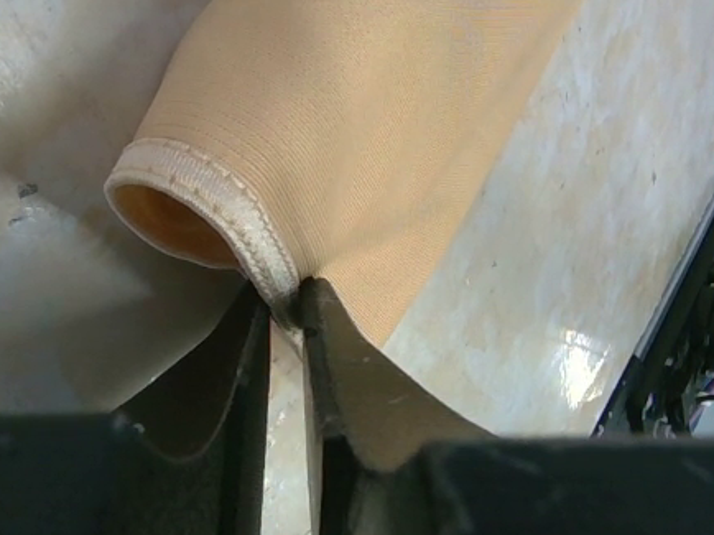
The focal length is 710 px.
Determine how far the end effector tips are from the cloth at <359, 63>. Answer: 5.0 cm.
